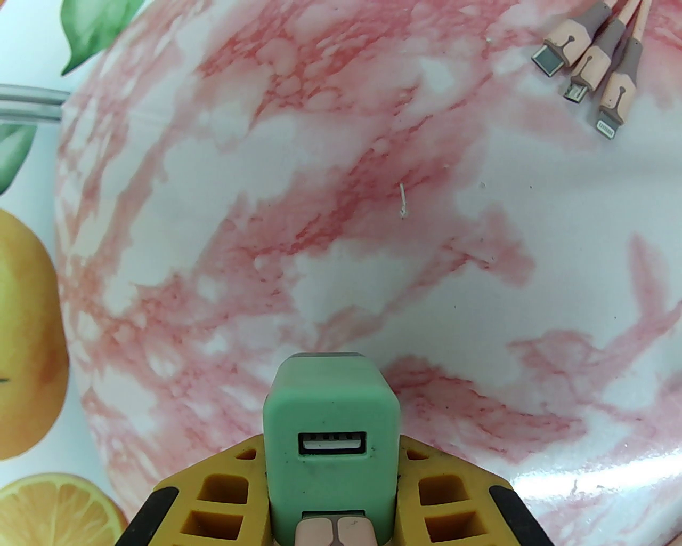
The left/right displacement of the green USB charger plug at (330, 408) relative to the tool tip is 0.5 cm right.
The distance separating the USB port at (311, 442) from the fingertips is 3.4 cm.
